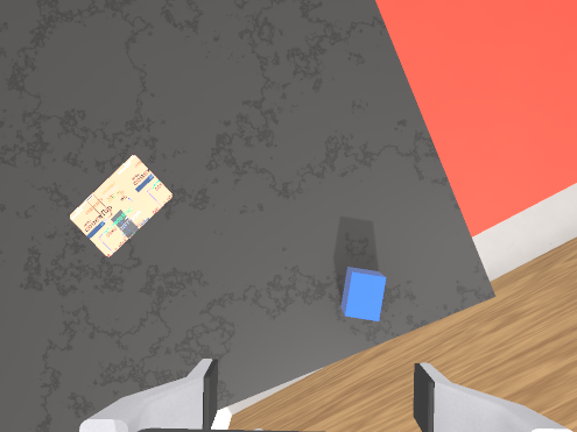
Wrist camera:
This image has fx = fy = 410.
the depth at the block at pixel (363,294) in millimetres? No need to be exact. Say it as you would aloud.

three hundred fifty-three millimetres

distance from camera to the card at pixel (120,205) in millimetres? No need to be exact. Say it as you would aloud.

three hundred eighty-three millimetres

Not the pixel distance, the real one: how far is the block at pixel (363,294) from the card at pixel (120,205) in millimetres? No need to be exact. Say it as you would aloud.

two hundred thirty-eight millimetres

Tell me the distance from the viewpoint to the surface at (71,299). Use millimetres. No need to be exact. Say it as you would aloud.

three hundred eighty-seven millimetres

